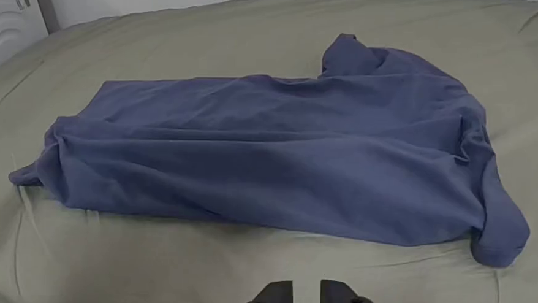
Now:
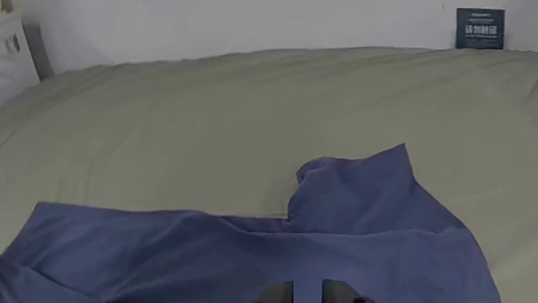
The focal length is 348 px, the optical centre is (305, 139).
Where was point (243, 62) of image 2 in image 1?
[251, 4]
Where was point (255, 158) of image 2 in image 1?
[269, 68]
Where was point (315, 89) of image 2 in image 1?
[321, 20]
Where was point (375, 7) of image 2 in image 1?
out of view
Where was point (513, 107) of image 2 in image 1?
[506, 35]
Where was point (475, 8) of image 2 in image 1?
out of view
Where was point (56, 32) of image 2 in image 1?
out of view
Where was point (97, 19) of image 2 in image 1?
out of view
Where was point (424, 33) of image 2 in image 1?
out of view
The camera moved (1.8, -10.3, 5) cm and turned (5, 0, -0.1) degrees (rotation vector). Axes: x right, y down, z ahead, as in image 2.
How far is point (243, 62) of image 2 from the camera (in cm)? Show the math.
Match in image 1: (251, 4)
Lens distortion: too large to triangulate
Depth by eye ≈ 102.6 cm
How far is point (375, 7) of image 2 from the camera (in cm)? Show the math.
Match in image 1: out of view, so can't triangulate
Depth by eye ≈ 109.1 cm
